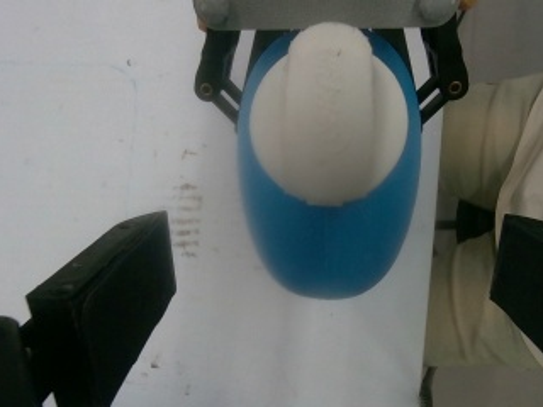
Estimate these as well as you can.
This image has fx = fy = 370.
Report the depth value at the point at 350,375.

33.9 cm.

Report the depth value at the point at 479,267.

45.4 cm.

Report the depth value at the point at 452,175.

47.7 cm.

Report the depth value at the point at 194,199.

36.3 cm.

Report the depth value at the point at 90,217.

37.8 cm.

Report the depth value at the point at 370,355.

33.7 cm.

